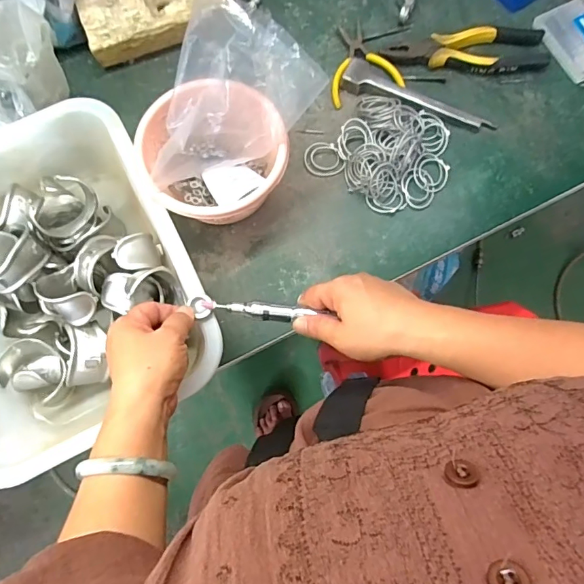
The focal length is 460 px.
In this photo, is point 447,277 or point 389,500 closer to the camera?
point 389,500

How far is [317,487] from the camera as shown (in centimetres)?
18.9

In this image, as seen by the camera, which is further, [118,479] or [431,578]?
[118,479]

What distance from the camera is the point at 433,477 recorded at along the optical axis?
0.586ft

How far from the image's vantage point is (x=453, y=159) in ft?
1.754

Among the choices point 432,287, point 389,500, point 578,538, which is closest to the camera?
point 578,538

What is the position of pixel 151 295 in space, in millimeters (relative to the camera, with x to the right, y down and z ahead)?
(-139, 4, 455)

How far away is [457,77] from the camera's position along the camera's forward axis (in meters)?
0.564

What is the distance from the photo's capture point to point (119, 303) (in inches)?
17.27

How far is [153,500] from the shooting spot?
0.315 metres

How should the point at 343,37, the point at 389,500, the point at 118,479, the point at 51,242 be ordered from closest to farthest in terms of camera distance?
the point at 389,500 → the point at 118,479 → the point at 51,242 → the point at 343,37

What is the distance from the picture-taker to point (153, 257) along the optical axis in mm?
468

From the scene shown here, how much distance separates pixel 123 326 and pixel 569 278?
1.337 meters

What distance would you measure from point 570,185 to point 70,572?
1.910 ft

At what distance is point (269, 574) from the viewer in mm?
162

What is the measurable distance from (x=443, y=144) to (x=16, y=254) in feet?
1.537

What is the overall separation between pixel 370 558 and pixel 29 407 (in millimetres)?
436

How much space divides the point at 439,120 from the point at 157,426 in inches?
17.74

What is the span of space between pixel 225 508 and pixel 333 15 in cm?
59.6

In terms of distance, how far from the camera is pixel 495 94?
55.4cm

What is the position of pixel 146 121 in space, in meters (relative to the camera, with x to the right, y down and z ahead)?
(-0.146, -0.171, 0.461)

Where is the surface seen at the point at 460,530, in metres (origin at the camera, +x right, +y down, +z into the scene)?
(0.059, 0.084, 0.162)

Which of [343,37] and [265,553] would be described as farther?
[343,37]
